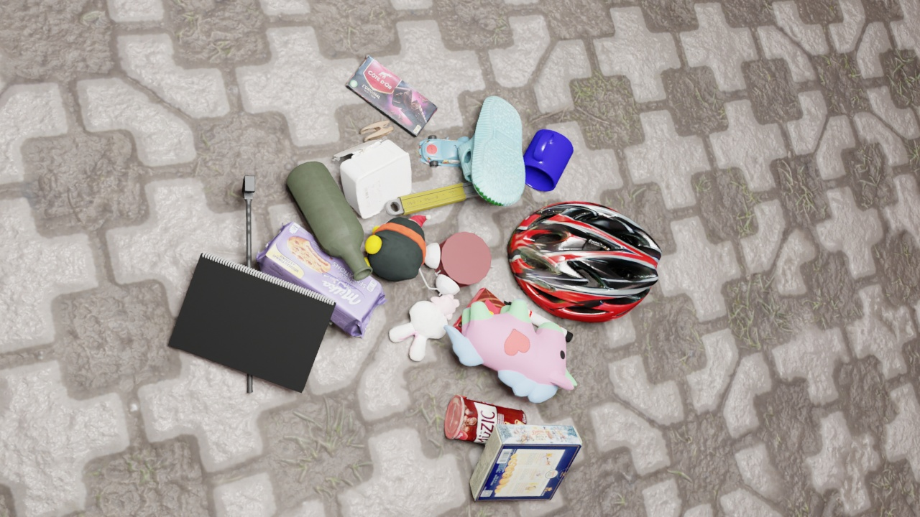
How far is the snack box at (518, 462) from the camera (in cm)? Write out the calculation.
Edge pixels: (472, 496), (576, 429)
Real size: about 20.1 cm
Apparent size = sqrt((576 - 472)^2 + (496 - 429)^2) = 124 px
Focal length: about 660 px
Distance from the camera = focal length * real size / apparent size = 660 * 20.1 / 124 = 107.0 cm
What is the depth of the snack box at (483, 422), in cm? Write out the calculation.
Edge pixels: (447, 405), (526, 423)
Real size: about 13.4 cm
Apparent size = sqrt((526 - 447)^2 + (423 - 405)^2) = 81 px
Distance from the camera = focal length * real size / apparent size = 660 * 13.4 / 81 = 109.2 cm
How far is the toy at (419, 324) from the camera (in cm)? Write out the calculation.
Edge pixels: (458, 300), (408, 354)
Real size: about 12.4 cm
Apparent size = sqrt((458 - 408)^2 + (354 - 300)^2) = 74 px
Distance from the camera = focal length * real size / apparent size = 660 * 12.4 / 74 = 110.6 cm
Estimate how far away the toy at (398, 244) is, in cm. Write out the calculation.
Edge pixels: (396, 217), (395, 281)
Real size: about 10.6 cm
Apparent size = sqrt((396 - 395)^2 + (281 - 217)^2) = 64 px
Distance from the camera = focal length * real size / apparent size = 660 * 10.6 / 64 = 109.3 cm
